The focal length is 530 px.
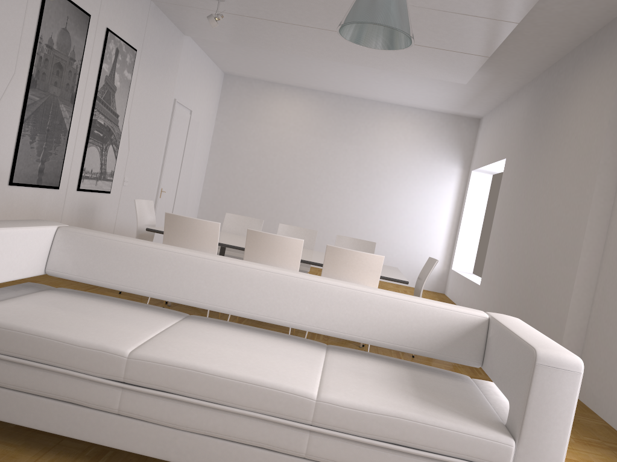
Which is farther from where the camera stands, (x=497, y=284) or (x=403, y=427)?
(x=497, y=284)

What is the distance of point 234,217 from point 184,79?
3.43 m

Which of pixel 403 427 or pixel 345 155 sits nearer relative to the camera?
pixel 403 427

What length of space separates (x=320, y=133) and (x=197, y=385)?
29.6ft

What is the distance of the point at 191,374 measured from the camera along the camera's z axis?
2065mm

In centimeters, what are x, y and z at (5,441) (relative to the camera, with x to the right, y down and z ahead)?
(-126, 88, 225)

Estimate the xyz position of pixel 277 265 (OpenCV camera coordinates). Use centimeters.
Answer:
(-25, 28, 440)

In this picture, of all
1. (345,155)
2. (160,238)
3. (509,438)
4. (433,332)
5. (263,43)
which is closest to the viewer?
(509,438)

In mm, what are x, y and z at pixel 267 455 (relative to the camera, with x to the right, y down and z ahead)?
(-157, 858, 2065)

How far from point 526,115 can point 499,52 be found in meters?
1.18

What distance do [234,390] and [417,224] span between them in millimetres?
8901

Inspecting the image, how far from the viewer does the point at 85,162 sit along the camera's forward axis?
579cm

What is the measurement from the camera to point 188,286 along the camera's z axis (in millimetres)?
2700

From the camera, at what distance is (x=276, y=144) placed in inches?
424

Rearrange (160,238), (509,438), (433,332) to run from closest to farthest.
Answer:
1. (509,438)
2. (433,332)
3. (160,238)

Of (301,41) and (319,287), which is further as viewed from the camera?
(301,41)

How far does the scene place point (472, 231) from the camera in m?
10.3

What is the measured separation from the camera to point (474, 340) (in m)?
2.59

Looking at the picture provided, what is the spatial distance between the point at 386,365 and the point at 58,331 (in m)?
1.46

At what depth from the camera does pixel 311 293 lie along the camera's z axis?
267cm

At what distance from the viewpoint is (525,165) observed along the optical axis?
692 centimetres

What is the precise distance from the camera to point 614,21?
16.4 ft

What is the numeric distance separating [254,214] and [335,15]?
5563 mm
